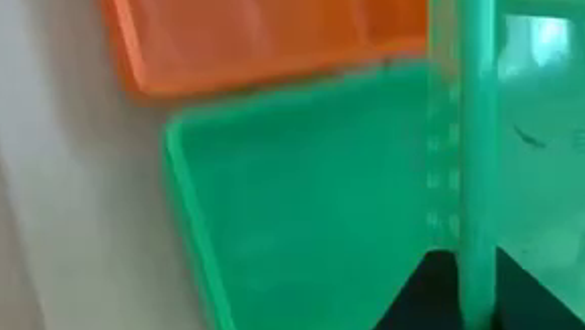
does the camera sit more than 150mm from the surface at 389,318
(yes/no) no
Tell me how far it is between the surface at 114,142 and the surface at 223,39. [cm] around 7.3cm
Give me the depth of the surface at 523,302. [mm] around 79mm
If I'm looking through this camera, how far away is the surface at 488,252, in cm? around 8.2cm
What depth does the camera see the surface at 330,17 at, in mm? around 352mm
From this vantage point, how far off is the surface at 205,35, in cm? around 32.6cm
